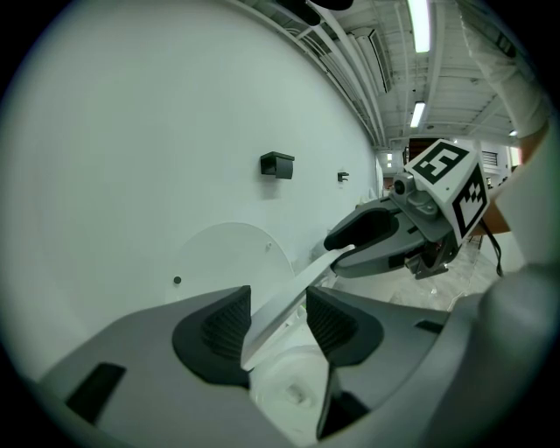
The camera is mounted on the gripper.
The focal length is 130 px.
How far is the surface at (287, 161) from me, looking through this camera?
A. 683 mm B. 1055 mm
A
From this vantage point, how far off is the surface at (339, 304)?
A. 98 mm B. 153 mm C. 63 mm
C
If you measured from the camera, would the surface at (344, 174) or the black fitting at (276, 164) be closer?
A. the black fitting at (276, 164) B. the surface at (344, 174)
A
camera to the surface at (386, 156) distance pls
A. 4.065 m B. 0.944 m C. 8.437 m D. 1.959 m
A
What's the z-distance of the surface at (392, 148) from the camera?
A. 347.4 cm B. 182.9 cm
A
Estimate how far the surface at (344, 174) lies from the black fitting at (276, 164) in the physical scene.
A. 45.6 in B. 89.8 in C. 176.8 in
A
